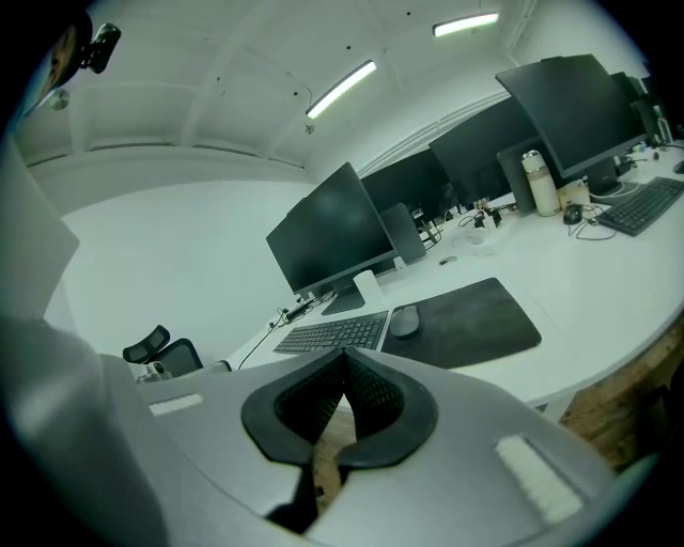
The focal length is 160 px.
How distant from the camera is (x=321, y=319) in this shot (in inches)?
23.90

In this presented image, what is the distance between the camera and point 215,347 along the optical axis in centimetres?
125.1

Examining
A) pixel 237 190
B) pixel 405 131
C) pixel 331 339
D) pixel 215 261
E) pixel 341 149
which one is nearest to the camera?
pixel 331 339

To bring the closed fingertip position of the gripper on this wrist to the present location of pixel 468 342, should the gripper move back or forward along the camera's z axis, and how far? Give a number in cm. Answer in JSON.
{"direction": "forward", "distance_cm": 8.7}

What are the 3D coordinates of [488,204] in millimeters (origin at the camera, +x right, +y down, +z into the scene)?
(784, -354, 662)

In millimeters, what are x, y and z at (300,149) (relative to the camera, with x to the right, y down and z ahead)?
(-952, -2691, 3034)

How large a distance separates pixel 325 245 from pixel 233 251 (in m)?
1.70

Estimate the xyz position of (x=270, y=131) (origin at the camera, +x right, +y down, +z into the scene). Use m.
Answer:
(-1.342, -2.551, 2.287)

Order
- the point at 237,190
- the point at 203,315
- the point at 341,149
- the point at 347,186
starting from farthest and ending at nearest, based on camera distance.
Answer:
the point at 341,149 → the point at 237,190 → the point at 203,315 → the point at 347,186

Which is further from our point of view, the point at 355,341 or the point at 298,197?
the point at 298,197

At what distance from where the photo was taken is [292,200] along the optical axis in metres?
2.76

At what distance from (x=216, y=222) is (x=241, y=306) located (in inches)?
41.89

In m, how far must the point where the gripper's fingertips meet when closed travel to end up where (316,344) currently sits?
0.35

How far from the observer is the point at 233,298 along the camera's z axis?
155.5cm

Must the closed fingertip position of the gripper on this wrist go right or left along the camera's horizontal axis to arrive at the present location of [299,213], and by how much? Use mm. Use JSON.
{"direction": "left", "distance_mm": 159}

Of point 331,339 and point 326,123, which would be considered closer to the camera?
point 331,339

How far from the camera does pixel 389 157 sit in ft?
8.70

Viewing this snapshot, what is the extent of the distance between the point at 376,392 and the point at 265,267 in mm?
2167

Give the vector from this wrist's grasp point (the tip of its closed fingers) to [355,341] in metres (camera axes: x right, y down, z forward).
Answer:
(0.033, 0.107, 0.237)

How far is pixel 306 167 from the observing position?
3484 mm

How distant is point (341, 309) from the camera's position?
0.59 metres

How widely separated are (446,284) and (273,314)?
75.24 inches

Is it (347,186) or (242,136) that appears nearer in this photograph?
(347,186)

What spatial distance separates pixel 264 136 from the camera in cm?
231.6

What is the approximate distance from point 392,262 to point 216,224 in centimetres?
205.8

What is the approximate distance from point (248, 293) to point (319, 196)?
164.4 cm

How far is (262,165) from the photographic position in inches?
98.44
